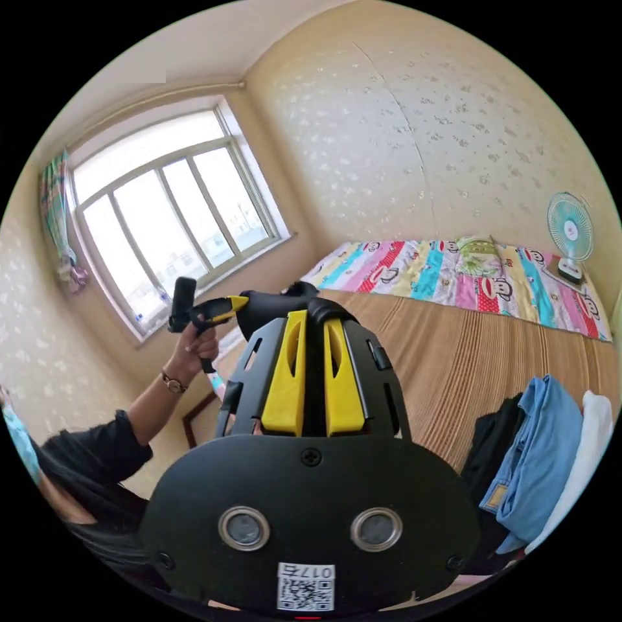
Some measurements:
(1) From where the camera sits, does the spot at pixel (243,197) lie nearer than the spot at pixel (447,273)? True or false?
Solution: False
(2) Need the closer of the spot at pixel (311,275) and the spot at pixel (329,223) to the camera.
Solution: The spot at pixel (311,275)
(3) please estimate depth for the spot at pixel (326,271)
Solution: 4 feet
(4) Seen from the camera, which is farther off, the spot at pixel (424,403) or the spot at pixel (359,353)?
Solution: The spot at pixel (424,403)
(5) I'd like to know the distance between the spot at pixel (243,197) and the spot at pixel (326,271).
Solution: 4 feet
